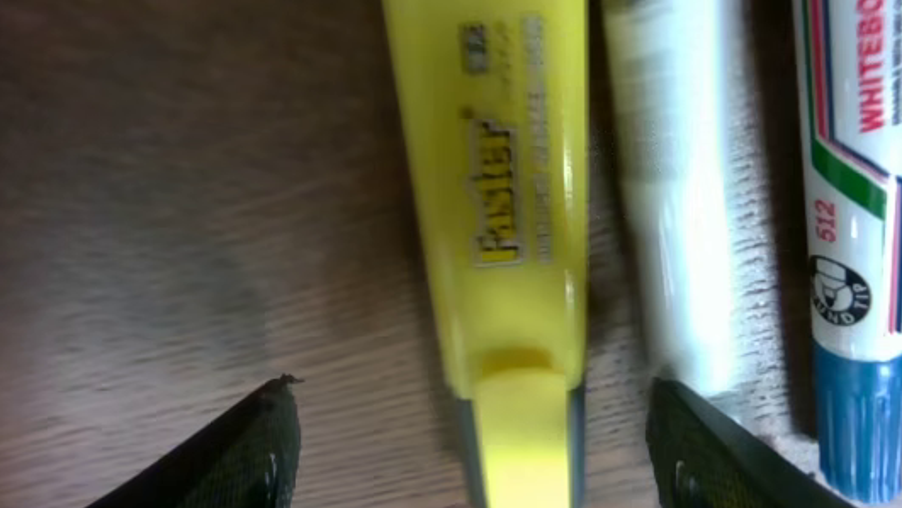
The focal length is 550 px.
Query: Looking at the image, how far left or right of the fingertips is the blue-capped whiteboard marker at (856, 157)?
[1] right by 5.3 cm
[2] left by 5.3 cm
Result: 1
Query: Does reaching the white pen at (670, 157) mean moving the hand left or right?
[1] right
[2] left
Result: 1
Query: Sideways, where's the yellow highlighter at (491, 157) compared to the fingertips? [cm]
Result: right by 0.2 cm
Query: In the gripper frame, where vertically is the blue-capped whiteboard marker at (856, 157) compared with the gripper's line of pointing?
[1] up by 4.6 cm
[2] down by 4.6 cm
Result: 1
